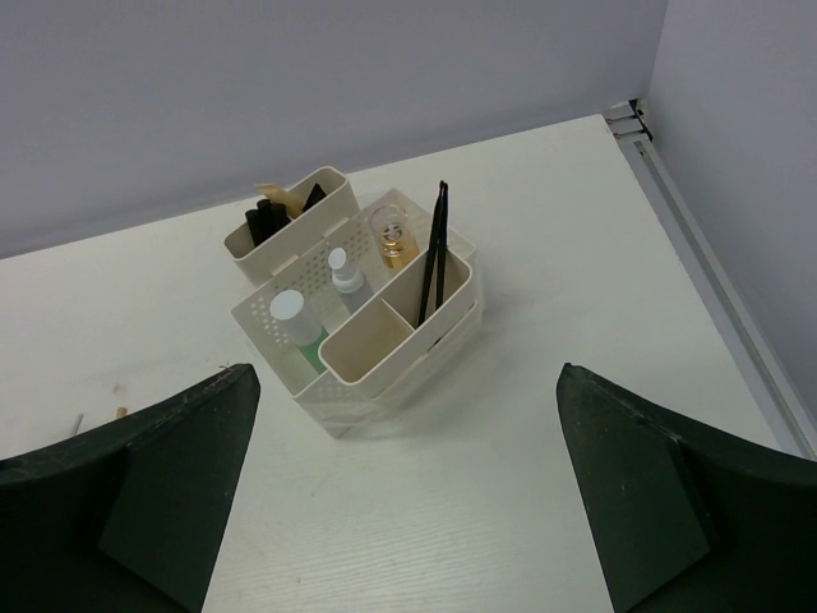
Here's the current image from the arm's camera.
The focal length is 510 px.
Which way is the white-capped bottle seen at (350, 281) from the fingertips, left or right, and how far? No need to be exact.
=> Should be 5 centimeters left.
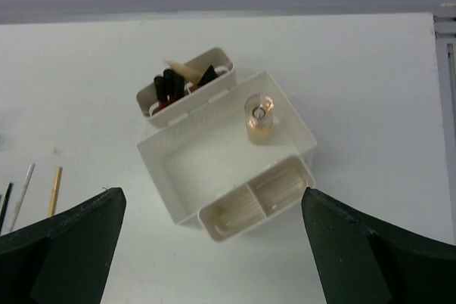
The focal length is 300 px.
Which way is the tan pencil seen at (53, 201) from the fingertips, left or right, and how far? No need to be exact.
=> Should be 26 centimeters left.
